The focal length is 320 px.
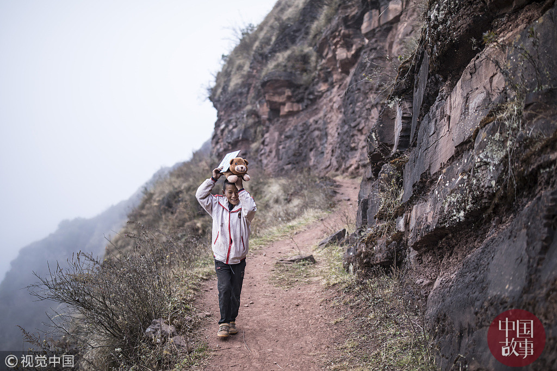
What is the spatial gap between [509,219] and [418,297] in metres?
1.19

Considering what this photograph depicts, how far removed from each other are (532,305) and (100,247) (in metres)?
7.97

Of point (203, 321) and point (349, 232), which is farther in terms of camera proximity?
point (349, 232)

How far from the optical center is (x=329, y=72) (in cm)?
1538

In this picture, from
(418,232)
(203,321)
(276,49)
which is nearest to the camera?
(418,232)

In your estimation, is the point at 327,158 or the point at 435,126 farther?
the point at 327,158

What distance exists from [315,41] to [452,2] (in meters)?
15.0

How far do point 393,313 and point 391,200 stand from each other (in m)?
1.54

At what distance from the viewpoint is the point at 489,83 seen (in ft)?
8.82

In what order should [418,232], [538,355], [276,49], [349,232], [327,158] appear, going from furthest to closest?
[276,49], [327,158], [349,232], [418,232], [538,355]

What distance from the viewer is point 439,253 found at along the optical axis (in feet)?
9.66

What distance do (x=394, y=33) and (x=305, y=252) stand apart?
9682mm

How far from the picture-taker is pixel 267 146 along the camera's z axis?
17.8 meters

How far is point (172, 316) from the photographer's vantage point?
3.79 m

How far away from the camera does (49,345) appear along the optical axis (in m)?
3.43

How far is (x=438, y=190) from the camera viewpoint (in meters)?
2.98

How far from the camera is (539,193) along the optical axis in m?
1.86

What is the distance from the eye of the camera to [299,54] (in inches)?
682

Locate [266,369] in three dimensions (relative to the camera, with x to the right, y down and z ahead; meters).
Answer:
(-0.11, 1.70, 2.96)

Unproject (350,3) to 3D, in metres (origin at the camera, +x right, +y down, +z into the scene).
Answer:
(3.12, -7.94, 13.93)

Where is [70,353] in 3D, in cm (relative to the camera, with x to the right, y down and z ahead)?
(-249, 202, 383)

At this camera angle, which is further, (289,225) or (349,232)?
(289,225)

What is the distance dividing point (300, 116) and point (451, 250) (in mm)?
14598
